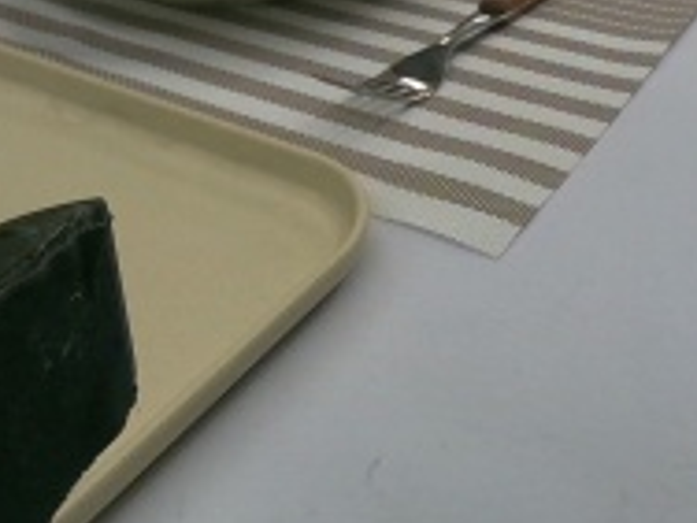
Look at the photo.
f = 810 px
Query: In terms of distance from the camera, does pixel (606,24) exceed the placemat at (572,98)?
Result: Yes.
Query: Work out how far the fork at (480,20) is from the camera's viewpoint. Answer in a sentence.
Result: Measured from the camera, the fork at (480,20) is 33.0 centimetres away.
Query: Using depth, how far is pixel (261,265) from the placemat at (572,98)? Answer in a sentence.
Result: The real-world distance between pixel (261,265) and the placemat at (572,98) is approximately 13.5 centimetres.
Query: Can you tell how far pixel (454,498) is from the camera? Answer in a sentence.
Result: The distance from the camera to pixel (454,498) is 16.4 centimetres.
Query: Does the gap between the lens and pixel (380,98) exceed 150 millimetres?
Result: Yes.
